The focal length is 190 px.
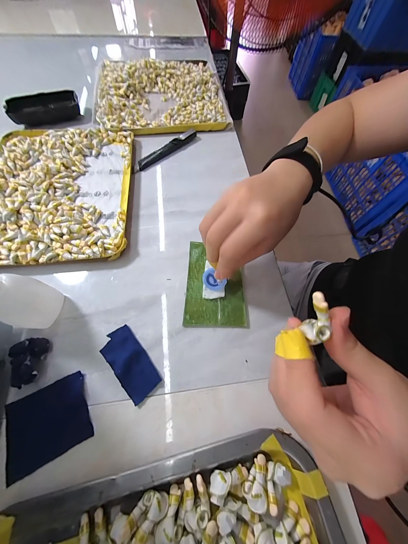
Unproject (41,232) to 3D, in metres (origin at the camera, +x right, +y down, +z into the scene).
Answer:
(-0.195, -0.047, 0.233)

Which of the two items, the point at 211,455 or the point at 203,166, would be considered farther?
the point at 203,166

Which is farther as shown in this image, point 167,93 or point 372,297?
point 167,93

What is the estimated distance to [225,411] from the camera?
17.7 centimetres

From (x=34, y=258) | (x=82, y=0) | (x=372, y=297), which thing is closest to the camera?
(x=34, y=258)

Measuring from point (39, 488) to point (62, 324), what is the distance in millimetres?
128

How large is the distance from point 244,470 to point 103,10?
3.613 feet

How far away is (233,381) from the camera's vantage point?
0.193 meters

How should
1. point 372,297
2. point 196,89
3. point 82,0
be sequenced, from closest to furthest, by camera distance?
point 372,297, point 196,89, point 82,0

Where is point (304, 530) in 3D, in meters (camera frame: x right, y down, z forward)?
(0.075, 0.193, 0.145)

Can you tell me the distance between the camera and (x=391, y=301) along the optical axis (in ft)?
0.884

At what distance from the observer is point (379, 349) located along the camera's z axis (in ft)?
0.879

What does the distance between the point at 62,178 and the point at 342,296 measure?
0.452 metres

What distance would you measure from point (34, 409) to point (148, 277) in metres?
0.157

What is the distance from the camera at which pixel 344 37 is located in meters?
1.333

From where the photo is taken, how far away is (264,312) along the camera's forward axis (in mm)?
223

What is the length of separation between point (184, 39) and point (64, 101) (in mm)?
362

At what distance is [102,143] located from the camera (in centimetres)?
31.9

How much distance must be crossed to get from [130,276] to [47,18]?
903mm

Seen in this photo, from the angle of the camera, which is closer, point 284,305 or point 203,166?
point 284,305

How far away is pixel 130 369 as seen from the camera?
18.8cm

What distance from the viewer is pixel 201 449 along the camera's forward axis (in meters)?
0.156

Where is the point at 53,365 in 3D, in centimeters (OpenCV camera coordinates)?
(-14.7, 9.2, 19.1)
